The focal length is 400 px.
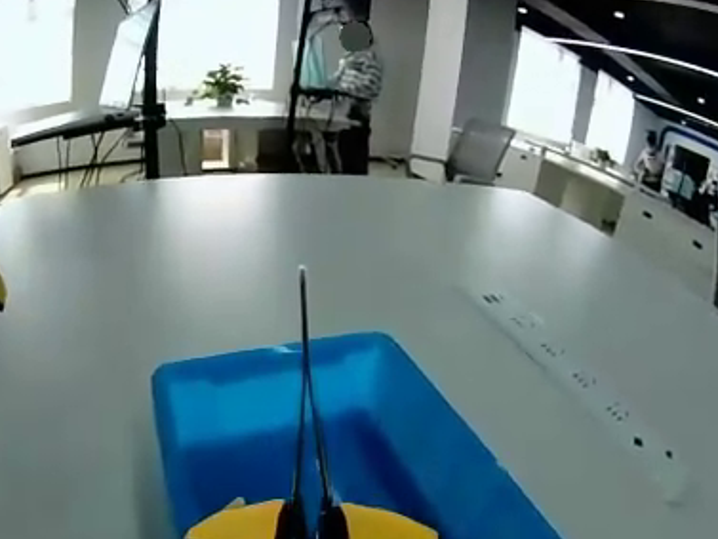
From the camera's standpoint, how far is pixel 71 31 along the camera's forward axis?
110.80 inches

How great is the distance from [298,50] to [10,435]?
1.878 meters

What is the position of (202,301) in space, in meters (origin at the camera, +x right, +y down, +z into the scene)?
(-0.125, 0.024, 0.305)

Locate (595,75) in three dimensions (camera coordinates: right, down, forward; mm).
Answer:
(3530, -2969, 4718)

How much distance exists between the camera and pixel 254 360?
0.584 ft

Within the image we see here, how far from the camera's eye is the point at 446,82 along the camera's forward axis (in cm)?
378.5

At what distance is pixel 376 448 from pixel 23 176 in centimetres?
489.2

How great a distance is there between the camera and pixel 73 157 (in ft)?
11.027

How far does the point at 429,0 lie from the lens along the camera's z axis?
3985 mm

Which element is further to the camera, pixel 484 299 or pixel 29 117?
pixel 29 117

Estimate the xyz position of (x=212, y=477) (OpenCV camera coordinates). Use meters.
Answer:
(-0.069, 0.099, 0.164)

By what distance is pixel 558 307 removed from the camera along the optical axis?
0.402 metres

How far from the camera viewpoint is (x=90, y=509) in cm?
12.9

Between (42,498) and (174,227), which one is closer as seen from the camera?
(42,498)

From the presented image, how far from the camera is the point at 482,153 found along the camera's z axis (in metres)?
2.381

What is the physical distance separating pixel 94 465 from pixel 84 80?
451.7cm

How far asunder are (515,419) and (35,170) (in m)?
4.821

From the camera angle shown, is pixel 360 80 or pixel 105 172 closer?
pixel 360 80

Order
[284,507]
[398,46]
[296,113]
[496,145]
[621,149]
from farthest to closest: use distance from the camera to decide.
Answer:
[621,149], [398,46], [496,145], [296,113], [284,507]

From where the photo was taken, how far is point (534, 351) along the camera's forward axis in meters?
0.315

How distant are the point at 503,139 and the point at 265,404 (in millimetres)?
2472

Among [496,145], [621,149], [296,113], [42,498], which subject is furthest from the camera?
[621,149]

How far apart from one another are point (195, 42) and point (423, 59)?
2.406m
